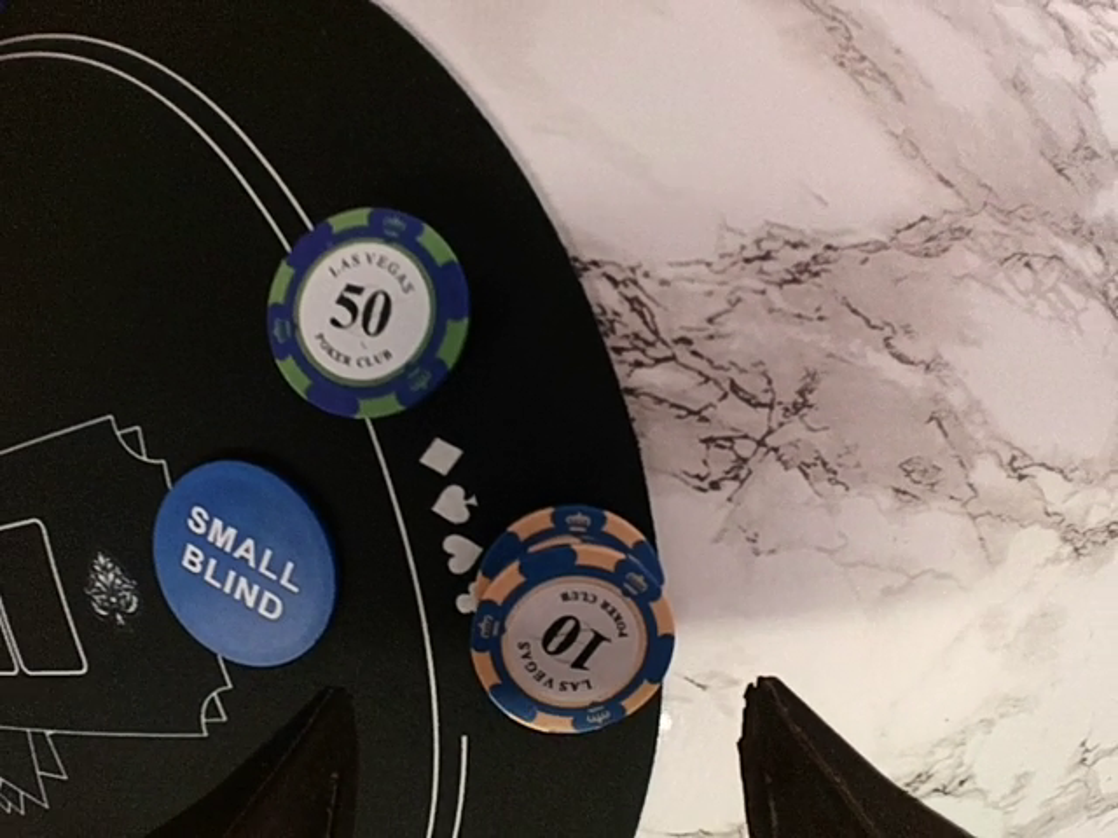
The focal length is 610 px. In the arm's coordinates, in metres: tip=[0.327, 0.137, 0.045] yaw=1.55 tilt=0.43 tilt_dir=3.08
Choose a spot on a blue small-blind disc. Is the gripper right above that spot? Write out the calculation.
Blue small-blind disc: pixel (241, 563)
Where the gripper would land: (548, 679)
Gap right in the picture ≈ -0.068 m
Gap up in the picture ≈ 0.020 m
Picture right, in the arm's axes = (cos(yaw), sin(yaw)) = (cos(1.55), sin(1.55)) = (0.021, 1.000)
Picture up, in the arm's axes = (-sin(yaw), cos(yaw)) = (-1.000, 0.021)
Move = gap right × picture right + gap up × picture up = -0.068 × (0.021, 1.000) + 0.020 × (-1.000, 0.021) = (-0.021, -0.068) m
Goal = tip + move = (0.327, 0.137) + (-0.021, -0.068) = (0.306, 0.069) m
Distance to move = √((-0.021)² + (-0.068)²) = 0.071 m
Lined up (within 0.02 m)? 0.071 ≥ 0.02, so no
